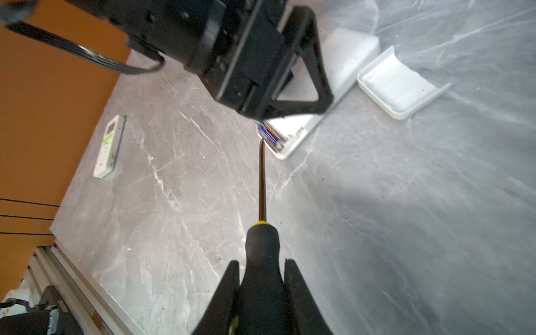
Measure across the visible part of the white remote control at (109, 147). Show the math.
Actual size ≈ 14.5 cm
Edge pixels: (101, 178), (118, 115)
Size in the image = √((118 - 101)² + (178 - 115)²) = 65 px
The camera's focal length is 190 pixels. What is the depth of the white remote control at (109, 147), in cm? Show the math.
Depth = focal length · actual size / size in the image = 190 · 14.5 / 65 = 42.4 cm
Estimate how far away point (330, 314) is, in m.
0.132
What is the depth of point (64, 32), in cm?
53.2
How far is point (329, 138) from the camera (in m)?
0.173
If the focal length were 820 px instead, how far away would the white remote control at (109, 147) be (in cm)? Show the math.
Depth = focal length · actual size / size in the image = 820 · 14.5 / 65 = 182.9 cm
